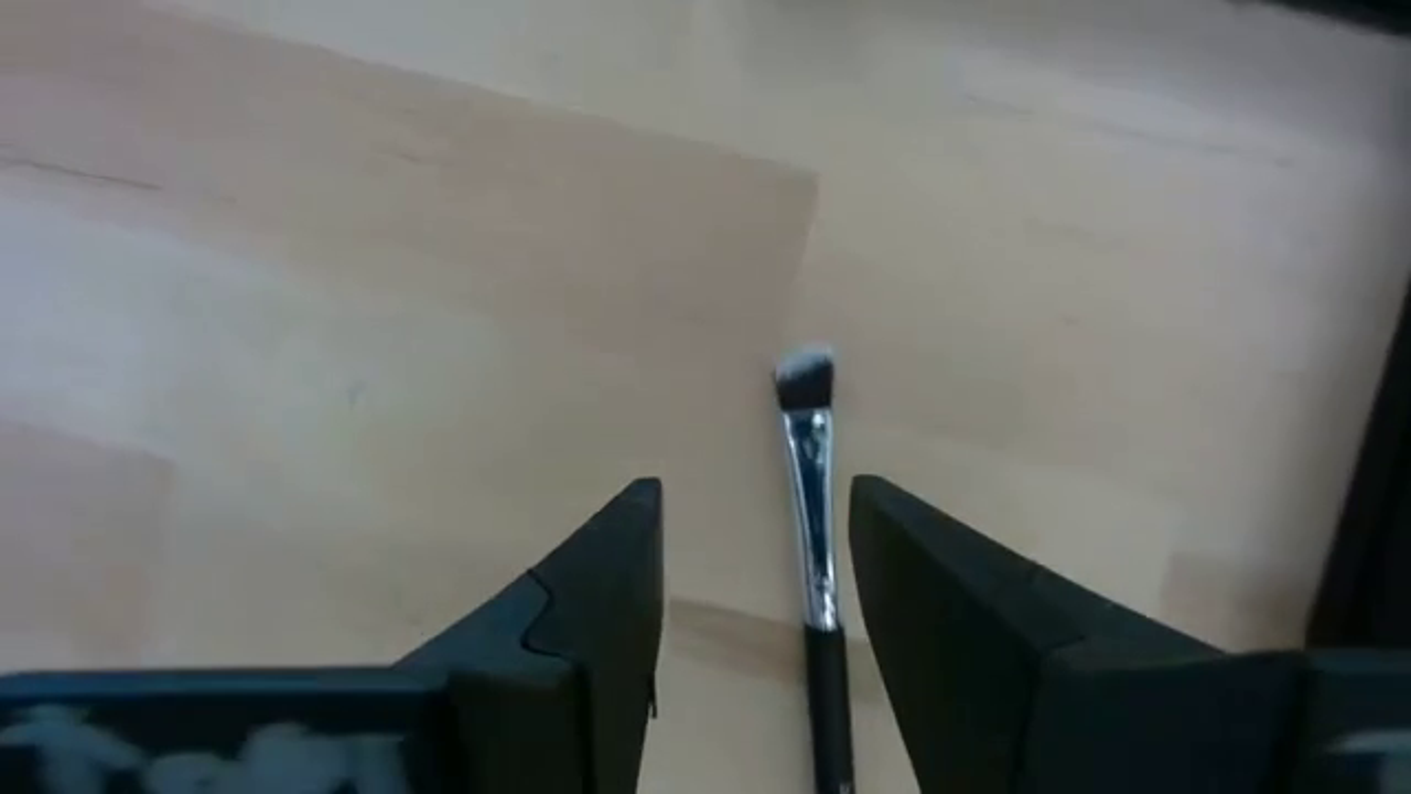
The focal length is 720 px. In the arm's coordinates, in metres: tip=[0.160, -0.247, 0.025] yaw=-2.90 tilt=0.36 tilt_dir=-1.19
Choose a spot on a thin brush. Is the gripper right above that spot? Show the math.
Thin brush: pixel (805, 367)
Going straight down, the gripper lands at: (763, 482)
Offset right in the image ~ 0.008 m
Offset up in the image ~ 0.023 m
Image right, in the arm's axes = (cos(yaw), sin(yaw)) = (cos(-2.90), sin(-2.90)) = (-0.971, -0.239)
Image up, in the arm's axes = (-sin(yaw), cos(yaw)) = (0.239, -0.971)
Move = offset right * image right + offset up * image up = 0.008 * (-0.971, -0.239) + 0.023 * (0.239, -0.971) = (-0.002, -0.024) m
New position = tip + move = (0.160, -0.247) + (-0.002, -0.024) = (0.158, -0.271) m
Length of the move = sqrt((-0.002)**2 + (-0.024)**2) = 0.024 m
Lined up (within 0.02 m)? 0.024 >= 0.02, so no
